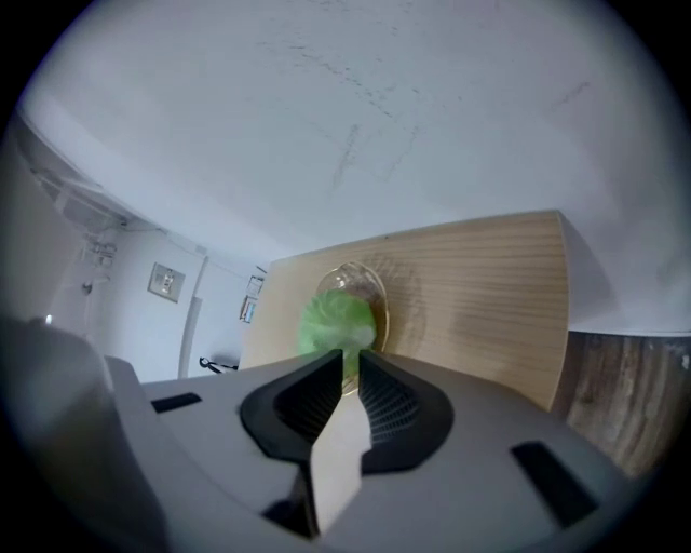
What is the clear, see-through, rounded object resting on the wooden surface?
A transparent bowl
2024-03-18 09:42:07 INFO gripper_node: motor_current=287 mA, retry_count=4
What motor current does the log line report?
287 mA
Could you figure out which of the bowl seen at (365,278) and pixel (212,211) is farther away?
pixel (212,211)
More than 7 inches between the camera and pixel (483,351)? Answer yes or no.
no
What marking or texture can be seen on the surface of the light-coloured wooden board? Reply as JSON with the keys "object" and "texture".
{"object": "wooden board", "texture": "wood grain lines"}
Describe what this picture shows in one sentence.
A fisheye view from a gripper shows its jaws in front of a pale green item and a clear bowl on a light wooden surface beside a scuffed white wall.
distance camera pixel (377,235)
(Unit: inches)
about 8.8 inches
How far from the camera would you say pixel (255,185) is in inches?
about 7.3 inches
